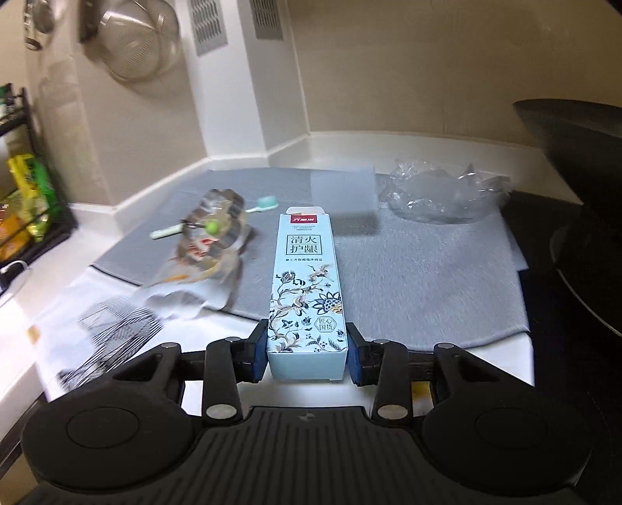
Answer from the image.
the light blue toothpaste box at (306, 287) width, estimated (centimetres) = 4
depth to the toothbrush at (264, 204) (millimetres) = 378
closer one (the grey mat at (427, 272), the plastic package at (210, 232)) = grey mat
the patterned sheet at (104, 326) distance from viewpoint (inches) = 9
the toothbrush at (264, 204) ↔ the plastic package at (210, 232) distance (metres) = 0.12
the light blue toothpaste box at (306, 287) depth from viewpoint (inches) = 6
